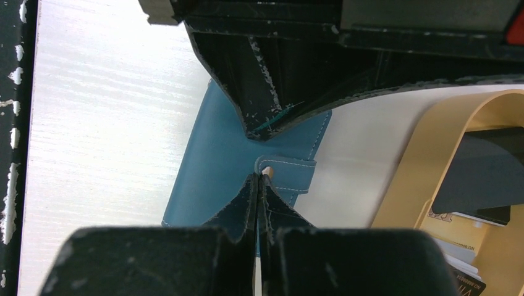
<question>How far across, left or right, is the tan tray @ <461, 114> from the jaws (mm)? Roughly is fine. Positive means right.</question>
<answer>120</answer>
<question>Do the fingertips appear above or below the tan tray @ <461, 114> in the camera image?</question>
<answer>below</answer>
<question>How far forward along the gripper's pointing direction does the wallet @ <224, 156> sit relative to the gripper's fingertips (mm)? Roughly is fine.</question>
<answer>12</answer>
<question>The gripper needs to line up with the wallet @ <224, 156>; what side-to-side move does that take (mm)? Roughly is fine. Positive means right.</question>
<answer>-19</answer>
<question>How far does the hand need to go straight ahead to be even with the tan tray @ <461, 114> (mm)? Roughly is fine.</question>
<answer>34</answer>
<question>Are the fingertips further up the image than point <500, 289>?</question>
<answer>yes</answer>
